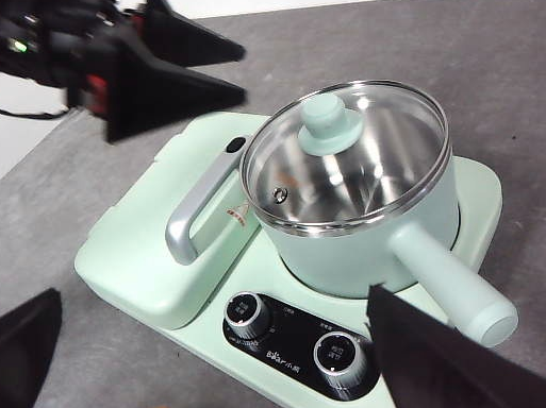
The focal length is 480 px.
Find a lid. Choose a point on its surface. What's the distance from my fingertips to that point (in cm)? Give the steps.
Where the fingertips would meet: pixel (217, 302), depth ≈ 12.3 cm
Lid: pixel (352, 152), depth ≈ 34.4 cm
Ahead = object depth - fingertip depth = 34.4 - 12.3 = 22.1 cm
Right of the fingertips ≈ 9.8 cm
Down from the fingertips ≈ -5.5 cm
Total distance = √(ahead² + right² + down²) = √(22.1² + 9.8² + (-5.5)²) = 24.8 cm
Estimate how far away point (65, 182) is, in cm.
80.4
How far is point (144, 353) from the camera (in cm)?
49.4
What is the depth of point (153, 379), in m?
0.47
